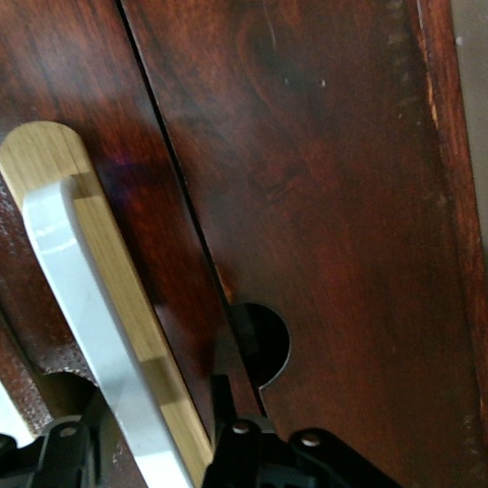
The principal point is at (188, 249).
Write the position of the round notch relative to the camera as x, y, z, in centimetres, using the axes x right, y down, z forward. (3.4, 3.9, 16.7)
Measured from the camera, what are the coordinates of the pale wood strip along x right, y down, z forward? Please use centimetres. (-2.7, 0.9, 14.6)
